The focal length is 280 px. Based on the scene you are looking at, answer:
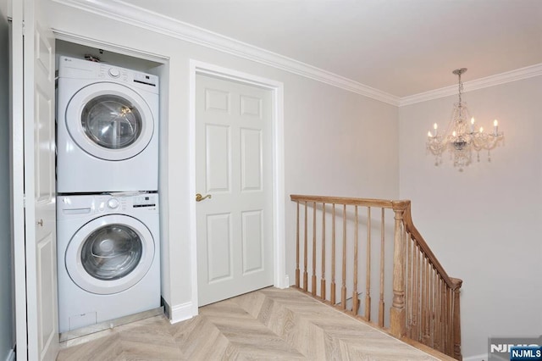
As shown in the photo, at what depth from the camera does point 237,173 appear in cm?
260

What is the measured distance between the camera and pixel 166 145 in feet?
6.99

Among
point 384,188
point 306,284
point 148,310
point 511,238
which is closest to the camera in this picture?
point 148,310

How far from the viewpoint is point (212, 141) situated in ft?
8.01

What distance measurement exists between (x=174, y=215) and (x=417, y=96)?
3.62m

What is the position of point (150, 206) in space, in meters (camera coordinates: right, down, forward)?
(-0.92, 0.20, 2.17)

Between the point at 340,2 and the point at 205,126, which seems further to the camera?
the point at 205,126

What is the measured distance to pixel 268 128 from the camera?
9.13ft

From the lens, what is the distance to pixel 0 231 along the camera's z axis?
148 cm

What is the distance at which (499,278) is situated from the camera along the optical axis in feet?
10.8

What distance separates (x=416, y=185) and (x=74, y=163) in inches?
158

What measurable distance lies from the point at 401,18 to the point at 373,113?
72.5 inches

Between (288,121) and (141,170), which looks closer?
(141,170)

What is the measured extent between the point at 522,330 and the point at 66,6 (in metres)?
5.02

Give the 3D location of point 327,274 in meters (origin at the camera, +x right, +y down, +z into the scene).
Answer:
(0.61, 1.02, 3.09)

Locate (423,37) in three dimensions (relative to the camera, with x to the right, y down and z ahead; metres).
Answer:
(1.26, -1.18, 2.35)

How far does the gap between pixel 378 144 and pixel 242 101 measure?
2.18 m

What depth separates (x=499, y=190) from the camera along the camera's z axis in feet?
10.9

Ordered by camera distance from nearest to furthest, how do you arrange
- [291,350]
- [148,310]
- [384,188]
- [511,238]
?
[291,350] < [148,310] < [511,238] < [384,188]

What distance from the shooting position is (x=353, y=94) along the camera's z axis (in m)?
3.53

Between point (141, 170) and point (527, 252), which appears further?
point (527, 252)

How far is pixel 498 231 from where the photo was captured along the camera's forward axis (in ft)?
10.9

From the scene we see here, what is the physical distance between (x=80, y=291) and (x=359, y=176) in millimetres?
3052
